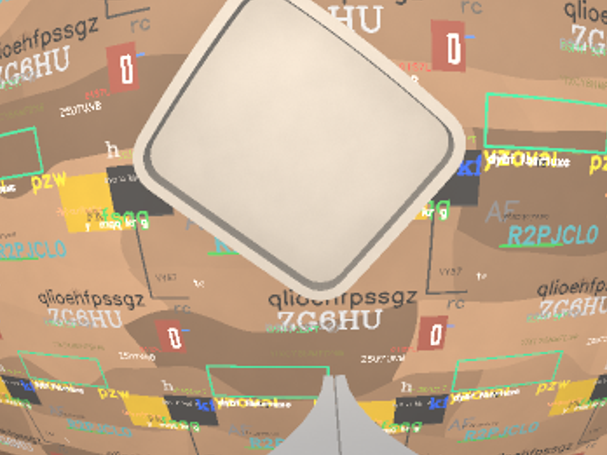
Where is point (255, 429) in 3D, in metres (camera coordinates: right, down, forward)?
(-0.038, 0.160, 0.308)

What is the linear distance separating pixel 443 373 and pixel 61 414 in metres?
0.337

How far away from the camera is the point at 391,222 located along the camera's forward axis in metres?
0.230

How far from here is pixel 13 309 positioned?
28.0 cm

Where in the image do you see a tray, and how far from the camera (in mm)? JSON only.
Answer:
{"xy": [297, 142], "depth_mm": 223}

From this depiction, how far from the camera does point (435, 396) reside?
28.7cm

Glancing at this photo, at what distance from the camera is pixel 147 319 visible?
0.898 feet

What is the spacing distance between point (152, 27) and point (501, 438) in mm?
398

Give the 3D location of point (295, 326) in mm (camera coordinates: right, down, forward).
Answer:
(-5, 64, 269)

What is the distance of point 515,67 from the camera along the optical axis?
0.665 feet

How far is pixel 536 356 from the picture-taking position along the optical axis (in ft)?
0.888

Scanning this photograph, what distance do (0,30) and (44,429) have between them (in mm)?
363

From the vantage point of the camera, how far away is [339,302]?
261mm

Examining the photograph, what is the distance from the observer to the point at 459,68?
206 mm
